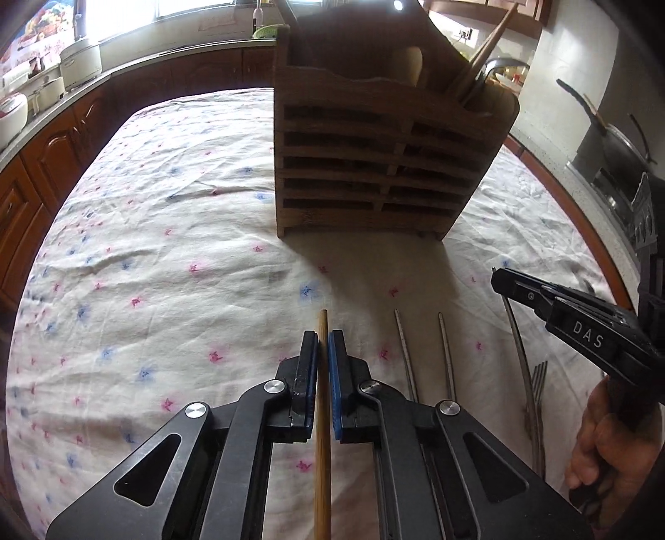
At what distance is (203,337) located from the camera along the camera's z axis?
0.13 meters

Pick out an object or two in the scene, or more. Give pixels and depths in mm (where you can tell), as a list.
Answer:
- wooden holder (374, 166): 143 mm
- wooden chopstick (321, 478)

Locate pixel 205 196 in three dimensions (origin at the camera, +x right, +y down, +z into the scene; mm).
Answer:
(-98, -65, 197)

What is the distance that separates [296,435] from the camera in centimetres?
6.1

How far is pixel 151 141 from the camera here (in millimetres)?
254

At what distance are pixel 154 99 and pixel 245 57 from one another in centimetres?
50.3

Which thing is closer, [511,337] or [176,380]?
[176,380]

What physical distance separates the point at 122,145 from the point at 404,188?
0.37 m

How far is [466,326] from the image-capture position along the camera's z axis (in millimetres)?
158

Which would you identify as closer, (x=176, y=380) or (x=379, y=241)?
(x=176, y=380)

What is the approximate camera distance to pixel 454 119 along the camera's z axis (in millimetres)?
112

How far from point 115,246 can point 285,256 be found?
0.14 m

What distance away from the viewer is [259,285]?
157 mm

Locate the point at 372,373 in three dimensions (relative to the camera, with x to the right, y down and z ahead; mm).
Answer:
(29, 56, 134)

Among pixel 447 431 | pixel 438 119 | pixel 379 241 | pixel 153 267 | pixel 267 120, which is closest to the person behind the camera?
pixel 447 431

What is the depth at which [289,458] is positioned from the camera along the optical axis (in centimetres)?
10.3

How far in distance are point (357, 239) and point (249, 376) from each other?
120mm

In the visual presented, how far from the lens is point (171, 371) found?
11.8 centimetres
